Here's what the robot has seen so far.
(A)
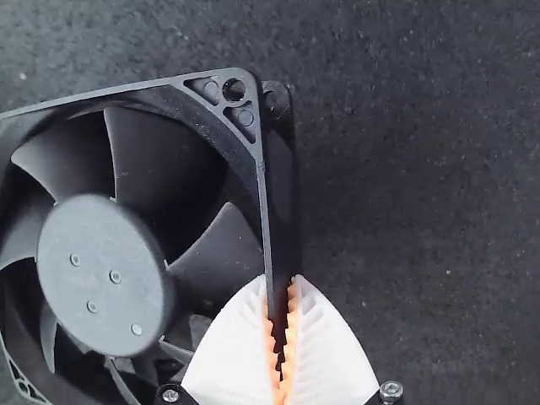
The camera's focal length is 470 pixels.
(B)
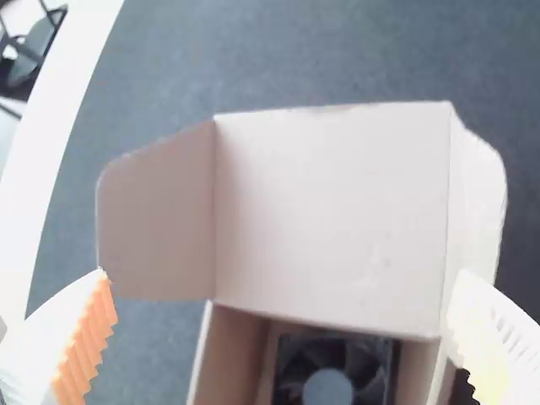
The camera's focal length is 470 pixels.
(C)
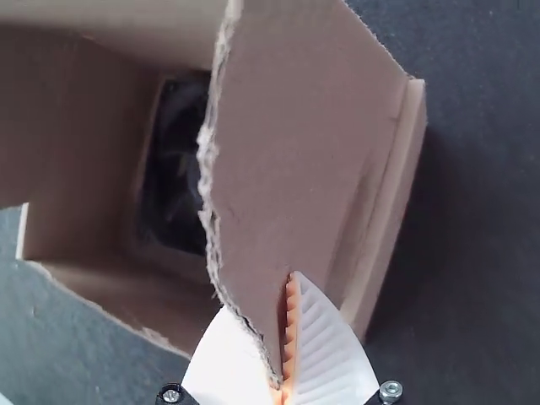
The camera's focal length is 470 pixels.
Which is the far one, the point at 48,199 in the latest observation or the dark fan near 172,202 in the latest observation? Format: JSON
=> {"estimate": "dark fan near 172,202 in the latest observation"}
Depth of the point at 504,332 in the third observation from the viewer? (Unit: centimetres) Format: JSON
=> {"estimate_cm": 21.3}
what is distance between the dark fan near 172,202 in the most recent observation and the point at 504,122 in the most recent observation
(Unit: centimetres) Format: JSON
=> {"estimate_cm": 19.5}
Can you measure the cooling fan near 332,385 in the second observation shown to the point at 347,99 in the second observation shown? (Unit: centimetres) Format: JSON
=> {"estimate_cm": 26.1}
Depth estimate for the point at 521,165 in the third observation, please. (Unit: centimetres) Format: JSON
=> {"estimate_cm": 21.1}
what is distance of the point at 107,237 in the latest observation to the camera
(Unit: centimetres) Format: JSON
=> {"estimate_cm": 27.6}
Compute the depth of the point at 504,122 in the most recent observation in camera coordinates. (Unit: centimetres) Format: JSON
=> {"estimate_cm": 21.4}
